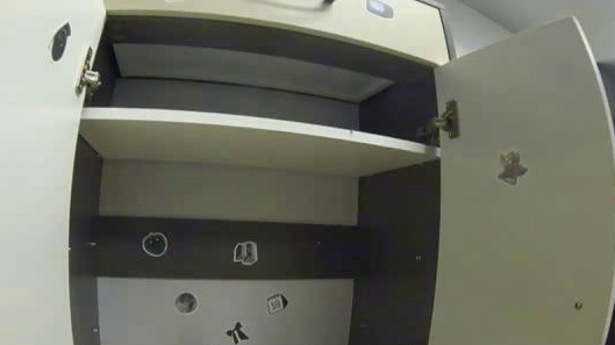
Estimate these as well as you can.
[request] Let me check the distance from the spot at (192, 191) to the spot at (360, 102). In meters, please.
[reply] They're about 0.413 m apart.
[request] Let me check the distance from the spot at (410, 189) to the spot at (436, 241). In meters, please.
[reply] They're about 0.119 m apart.
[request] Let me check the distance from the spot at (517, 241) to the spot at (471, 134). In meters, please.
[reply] They're about 0.178 m apart.
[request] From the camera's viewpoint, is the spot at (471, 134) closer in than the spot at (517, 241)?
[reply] No
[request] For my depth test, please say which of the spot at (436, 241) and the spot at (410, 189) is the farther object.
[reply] The spot at (410, 189).
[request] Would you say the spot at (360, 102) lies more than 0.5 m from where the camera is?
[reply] Yes
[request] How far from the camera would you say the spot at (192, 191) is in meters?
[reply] Somewhere near 0.665 m.
